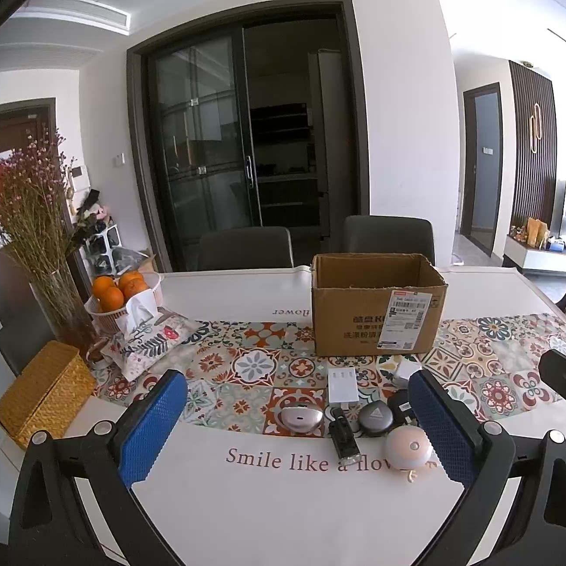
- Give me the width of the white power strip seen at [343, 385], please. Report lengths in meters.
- About 0.050 m
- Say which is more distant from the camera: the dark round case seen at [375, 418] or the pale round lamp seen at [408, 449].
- The dark round case
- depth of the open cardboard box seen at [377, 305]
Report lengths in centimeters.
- About 42.6 cm
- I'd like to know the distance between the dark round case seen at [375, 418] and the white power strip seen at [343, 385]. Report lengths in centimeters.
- About 8.7 cm
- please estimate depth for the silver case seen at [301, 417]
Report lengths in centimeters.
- About 36.4 cm
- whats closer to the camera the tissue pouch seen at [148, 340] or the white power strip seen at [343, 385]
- The white power strip
